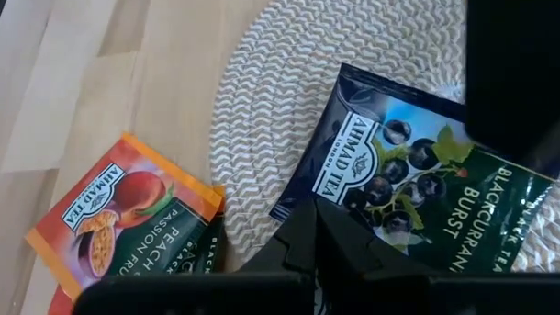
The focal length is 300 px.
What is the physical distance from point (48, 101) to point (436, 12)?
0.175 meters

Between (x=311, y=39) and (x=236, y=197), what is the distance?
6.7cm

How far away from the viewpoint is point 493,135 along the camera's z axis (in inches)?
3.47

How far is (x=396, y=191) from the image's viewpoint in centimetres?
9.0

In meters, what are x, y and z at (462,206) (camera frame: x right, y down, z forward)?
(0.053, 0.014, 0.085)

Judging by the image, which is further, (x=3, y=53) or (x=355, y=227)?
(x=3, y=53)

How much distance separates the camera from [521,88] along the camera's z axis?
8.7 centimetres

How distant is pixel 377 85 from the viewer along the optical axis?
0.325 feet

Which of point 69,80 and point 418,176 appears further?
point 69,80

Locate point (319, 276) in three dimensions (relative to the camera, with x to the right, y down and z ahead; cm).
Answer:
(1.2, 3.6, 8.9)

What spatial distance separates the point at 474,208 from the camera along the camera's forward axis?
8.4 cm

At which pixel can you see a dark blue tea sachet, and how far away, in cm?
(422,177), 8.9 cm

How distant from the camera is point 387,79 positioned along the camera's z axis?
9.9 centimetres

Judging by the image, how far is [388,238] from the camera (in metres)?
0.088

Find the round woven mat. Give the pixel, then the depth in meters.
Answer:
(285,85), 0.112 meters

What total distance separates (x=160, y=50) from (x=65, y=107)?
5.3 centimetres

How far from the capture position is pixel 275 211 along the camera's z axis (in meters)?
0.101

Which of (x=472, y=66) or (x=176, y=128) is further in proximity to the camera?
(x=176, y=128)

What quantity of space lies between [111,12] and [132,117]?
6.3 cm
